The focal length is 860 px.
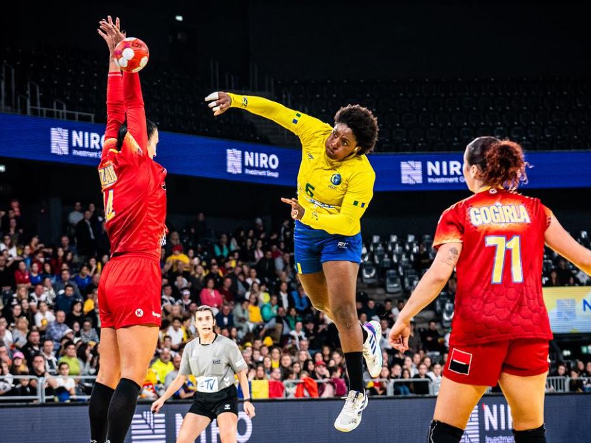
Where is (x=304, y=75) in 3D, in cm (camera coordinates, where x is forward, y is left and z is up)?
(2841, -28, 480)

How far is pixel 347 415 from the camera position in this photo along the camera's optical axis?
691 cm

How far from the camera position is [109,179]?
18.7 ft

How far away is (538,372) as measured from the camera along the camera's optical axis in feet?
15.4

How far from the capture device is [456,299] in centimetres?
481

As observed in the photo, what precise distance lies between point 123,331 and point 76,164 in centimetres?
1519

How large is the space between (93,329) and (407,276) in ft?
33.8

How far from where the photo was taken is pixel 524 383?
4675 mm

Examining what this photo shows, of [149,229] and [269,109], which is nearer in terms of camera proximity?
[149,229]

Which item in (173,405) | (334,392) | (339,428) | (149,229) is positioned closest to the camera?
(149,229)

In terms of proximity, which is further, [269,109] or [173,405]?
[173,405]

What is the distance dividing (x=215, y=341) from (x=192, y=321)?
23.0 feet

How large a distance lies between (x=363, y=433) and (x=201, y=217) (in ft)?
33.5

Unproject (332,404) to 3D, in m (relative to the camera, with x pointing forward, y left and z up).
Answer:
(13.77, -0.59, -2.92)

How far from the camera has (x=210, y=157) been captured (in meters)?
22.1

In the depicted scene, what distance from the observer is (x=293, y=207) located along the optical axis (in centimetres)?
645

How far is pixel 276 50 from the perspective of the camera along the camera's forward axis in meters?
28.4

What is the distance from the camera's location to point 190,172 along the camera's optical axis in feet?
71.1

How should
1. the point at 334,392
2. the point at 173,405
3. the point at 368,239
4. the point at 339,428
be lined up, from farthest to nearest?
the point at 368,239, the point at 334,392, the point at 173,405, the point at 339,428

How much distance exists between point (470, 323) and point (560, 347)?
21.8 m

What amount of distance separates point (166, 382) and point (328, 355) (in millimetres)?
3699

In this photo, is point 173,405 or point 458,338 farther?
point 173,405

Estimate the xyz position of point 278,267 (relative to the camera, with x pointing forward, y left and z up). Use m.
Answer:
(21.56, 0.43, -1.15)
